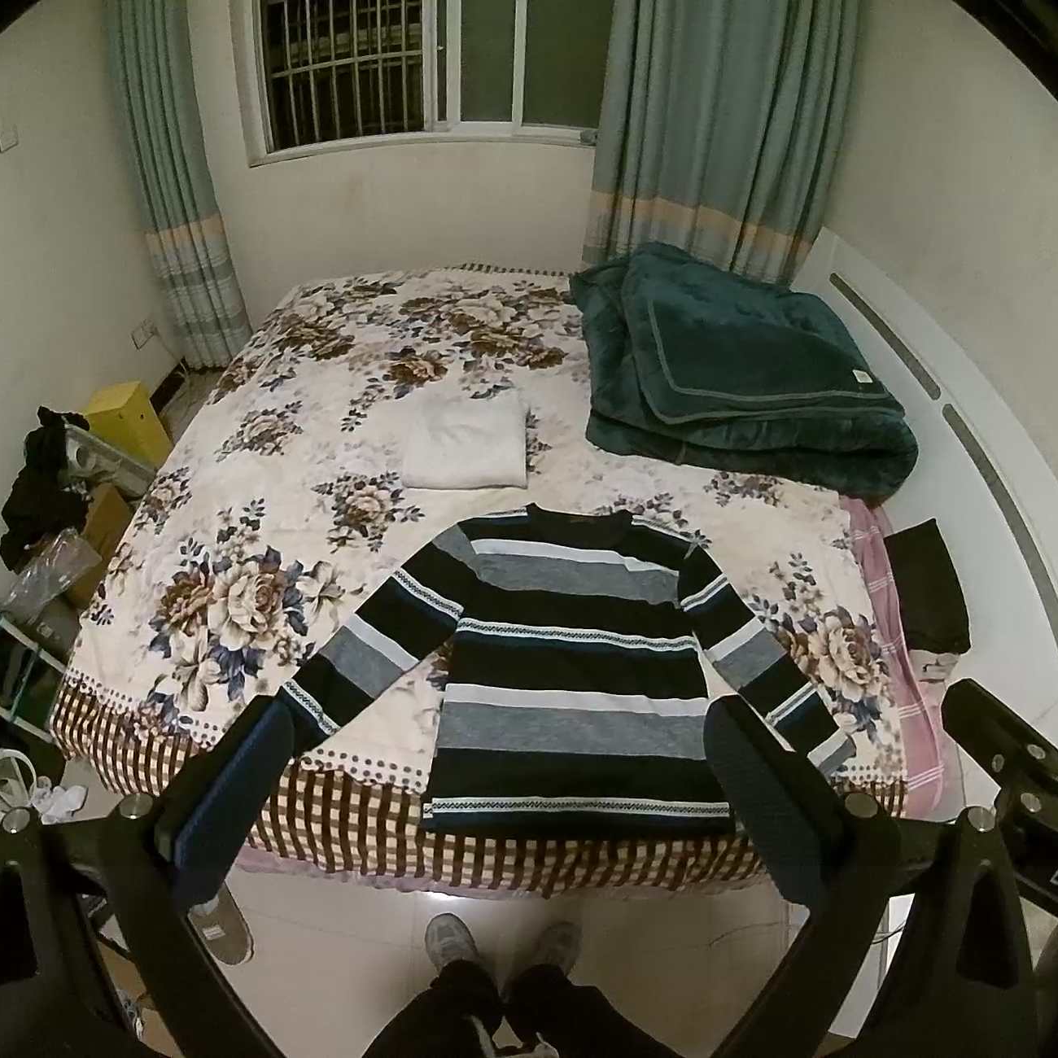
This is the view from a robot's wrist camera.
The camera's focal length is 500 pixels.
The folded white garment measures 0.25 meters across.
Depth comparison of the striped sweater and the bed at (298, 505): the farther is the bed.
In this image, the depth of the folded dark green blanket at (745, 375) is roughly 0.90 meters.
